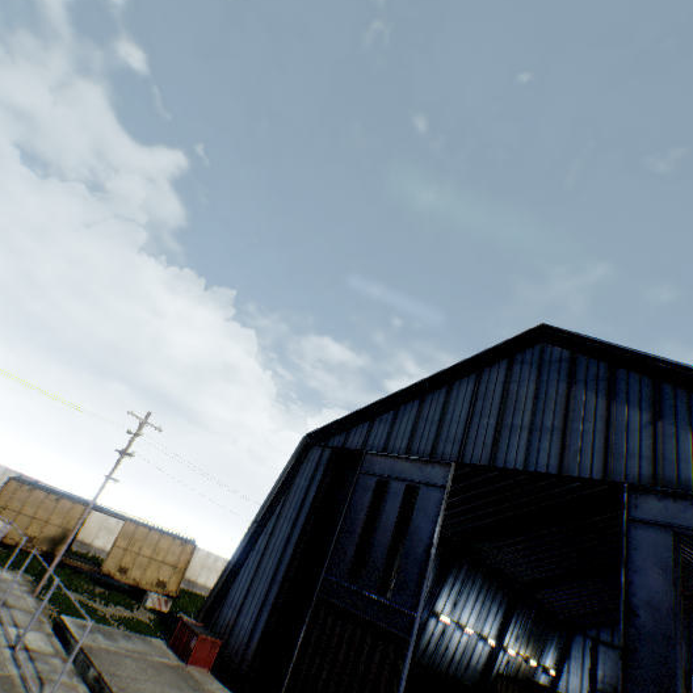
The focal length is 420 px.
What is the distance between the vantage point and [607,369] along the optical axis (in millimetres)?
15821

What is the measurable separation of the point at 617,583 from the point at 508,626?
10.9 meters

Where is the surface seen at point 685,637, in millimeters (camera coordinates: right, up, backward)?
(33738, -29111, -44556)

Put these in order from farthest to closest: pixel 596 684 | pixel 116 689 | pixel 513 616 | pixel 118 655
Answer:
pixel 596 684
pixel 513 616
pixel 118 655
pixel 116 689

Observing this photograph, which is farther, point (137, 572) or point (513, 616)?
point (513, 616)

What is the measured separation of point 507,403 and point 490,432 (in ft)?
4.56

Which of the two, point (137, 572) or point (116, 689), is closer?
point (116, 689)

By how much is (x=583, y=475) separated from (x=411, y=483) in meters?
6.25

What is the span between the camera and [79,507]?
1066 inches

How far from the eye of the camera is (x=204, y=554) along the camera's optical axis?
40951 mm

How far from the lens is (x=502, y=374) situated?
18.3 metres

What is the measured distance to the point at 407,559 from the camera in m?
15.8

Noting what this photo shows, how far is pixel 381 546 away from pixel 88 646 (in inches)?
433

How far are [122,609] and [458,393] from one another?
74.2ft

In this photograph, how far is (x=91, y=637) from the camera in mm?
15416

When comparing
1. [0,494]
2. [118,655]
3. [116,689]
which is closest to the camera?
[116,689]

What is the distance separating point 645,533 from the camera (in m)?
12.3

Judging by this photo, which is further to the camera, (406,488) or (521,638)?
(521,638)

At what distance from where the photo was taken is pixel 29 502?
26.0m

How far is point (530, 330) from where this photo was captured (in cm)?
1833

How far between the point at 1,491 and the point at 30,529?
3048mm

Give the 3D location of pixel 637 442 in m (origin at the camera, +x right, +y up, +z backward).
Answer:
(9.14, -3.06, -13.88)

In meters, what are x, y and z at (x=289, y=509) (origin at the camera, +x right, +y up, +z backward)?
(-2.92, -8.21, -21.06)
